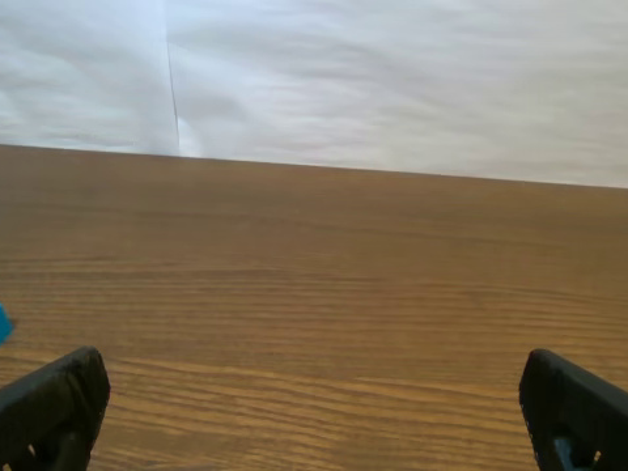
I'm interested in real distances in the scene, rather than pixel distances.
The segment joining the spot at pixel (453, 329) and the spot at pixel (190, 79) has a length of 46.5 cm.
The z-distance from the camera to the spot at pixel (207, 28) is 54.6 cm.
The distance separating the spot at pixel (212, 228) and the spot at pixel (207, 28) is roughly 26.7 cm.
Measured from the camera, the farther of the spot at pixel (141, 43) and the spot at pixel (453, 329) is the spot at pixel (141, 43).
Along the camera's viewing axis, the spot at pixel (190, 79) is 58.2 cm out.
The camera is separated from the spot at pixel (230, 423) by 27.5 cm.
